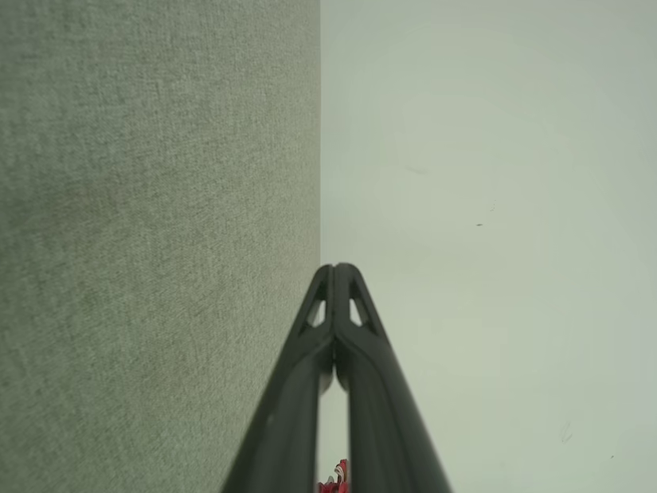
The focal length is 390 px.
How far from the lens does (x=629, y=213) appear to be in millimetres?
398

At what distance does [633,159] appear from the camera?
1.259 feet

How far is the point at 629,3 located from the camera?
1.159 ft

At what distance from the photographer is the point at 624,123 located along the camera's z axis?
37.8 centimetres

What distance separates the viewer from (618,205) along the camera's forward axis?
0.398m

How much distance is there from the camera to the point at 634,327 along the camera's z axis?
17.02 inches

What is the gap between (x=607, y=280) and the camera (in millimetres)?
421
